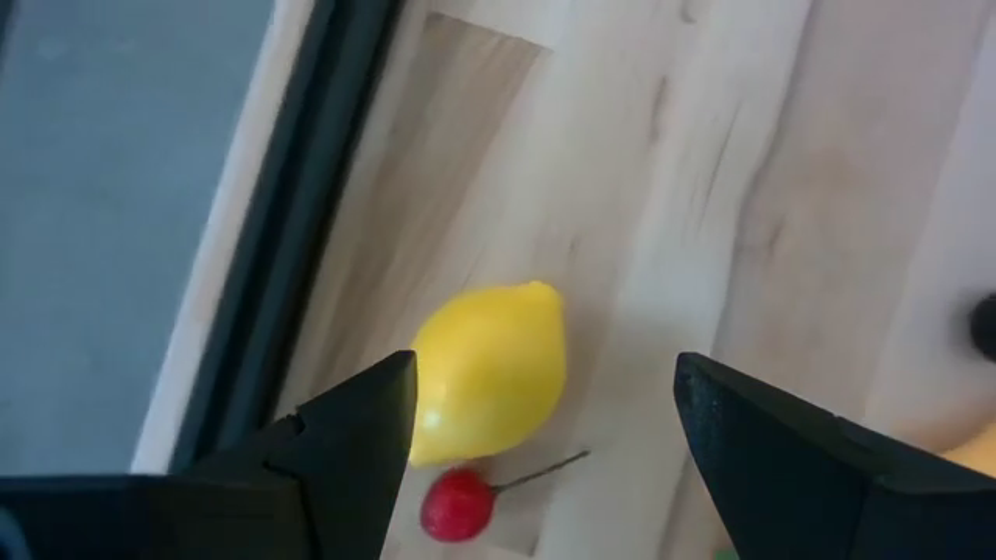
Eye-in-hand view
To reach the lemon seen at [489, 344], the hand has to go left.
Along the tool axis, the lemon seen at [489, 344] sits beyond the tool tip by 0.022 m.
